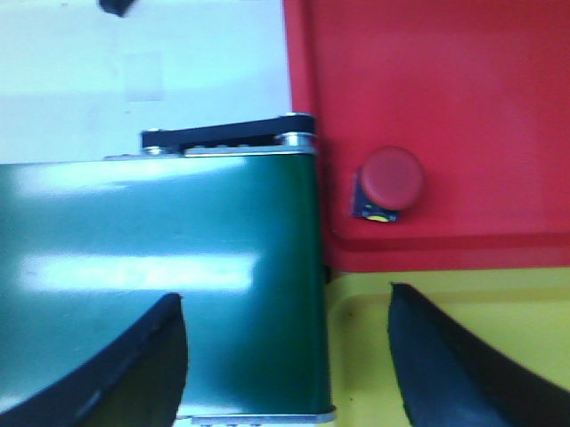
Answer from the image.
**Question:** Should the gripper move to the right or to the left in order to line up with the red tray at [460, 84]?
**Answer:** right

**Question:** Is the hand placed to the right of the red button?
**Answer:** nope

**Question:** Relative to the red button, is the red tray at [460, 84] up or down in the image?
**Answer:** up

